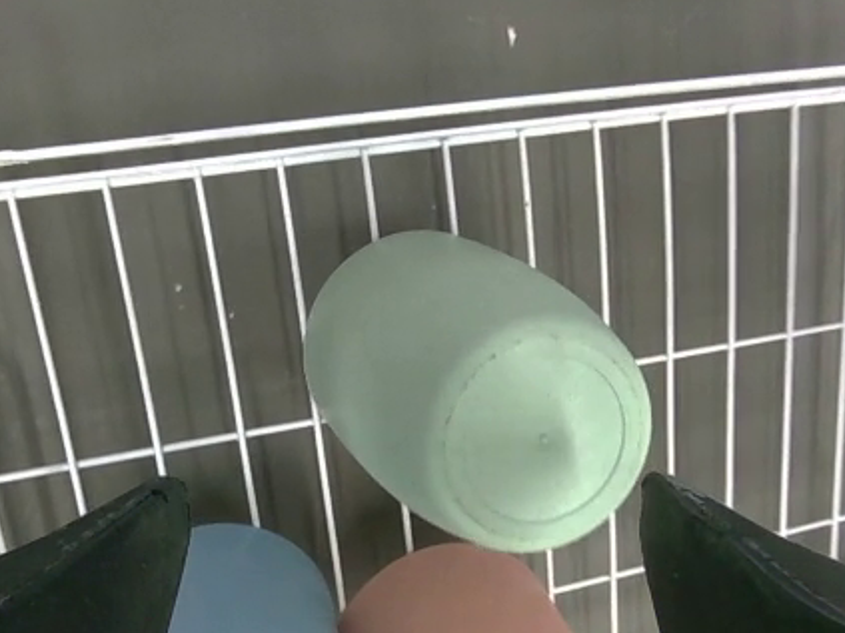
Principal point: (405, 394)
Measured from the camera, what are the coordinates of the sage green cup along x right, y forward, z up? Please use cm. (1.3, 15.6, 0.2)
